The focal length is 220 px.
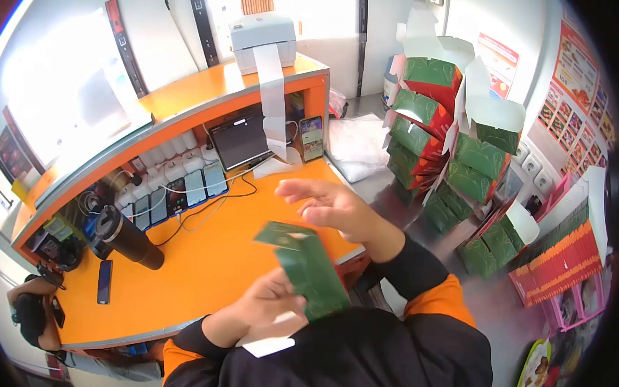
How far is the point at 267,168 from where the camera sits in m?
0.69

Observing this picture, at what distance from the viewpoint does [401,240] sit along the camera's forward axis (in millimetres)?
261

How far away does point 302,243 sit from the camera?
234 millimetres

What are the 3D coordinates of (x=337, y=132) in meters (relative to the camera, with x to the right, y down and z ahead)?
(0.107, -0.234, 0.792)

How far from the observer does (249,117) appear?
0.68 metres

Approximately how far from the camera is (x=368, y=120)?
841 millimetres

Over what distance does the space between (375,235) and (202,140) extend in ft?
2.59

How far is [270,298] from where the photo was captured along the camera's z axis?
23.5 cm

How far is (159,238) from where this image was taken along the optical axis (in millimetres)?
540

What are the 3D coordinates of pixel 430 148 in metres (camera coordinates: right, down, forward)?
(0.290, -0.107, 0.446)

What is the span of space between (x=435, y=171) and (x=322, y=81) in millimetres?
413

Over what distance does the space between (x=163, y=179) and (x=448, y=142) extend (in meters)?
0.90

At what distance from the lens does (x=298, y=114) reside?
32.18 inches

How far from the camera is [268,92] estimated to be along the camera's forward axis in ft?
1.62

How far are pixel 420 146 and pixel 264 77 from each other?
0.41 meters

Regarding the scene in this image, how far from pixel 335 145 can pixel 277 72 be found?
0.36 metres

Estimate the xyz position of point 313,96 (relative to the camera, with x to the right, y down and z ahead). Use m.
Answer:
(0.014, -0.282, 0.578)
